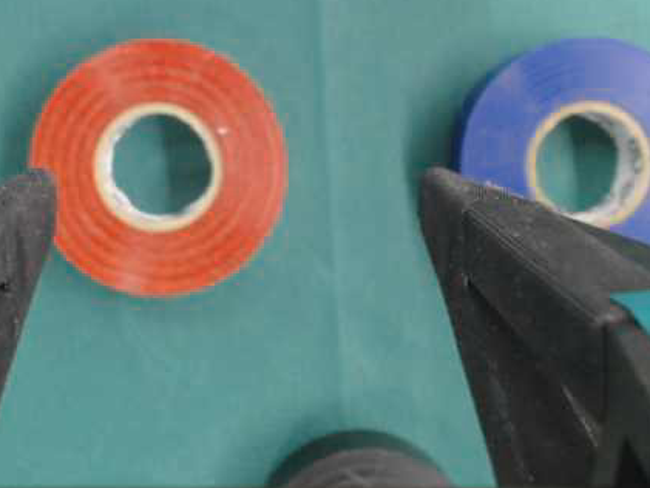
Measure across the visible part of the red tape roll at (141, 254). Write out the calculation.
Physical size ≈ 7.5 cm
Opposite edges: (123, 43), (201, 289)
Apparent size = √((201 - 123)² + (289 - 43)²) = 258 px
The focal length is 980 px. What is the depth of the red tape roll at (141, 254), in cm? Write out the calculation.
Depth = focal length · physical size / apparent size = 980 · 7.5 / 258 = 28.5 cm
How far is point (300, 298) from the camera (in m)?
0.307
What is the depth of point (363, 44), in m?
0.307
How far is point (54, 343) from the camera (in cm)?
30.6
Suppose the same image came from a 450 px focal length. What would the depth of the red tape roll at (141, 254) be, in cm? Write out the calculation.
Depth = focal length · physical size / apparent size = 450 · 7.5 / 258 = 13.1 cm
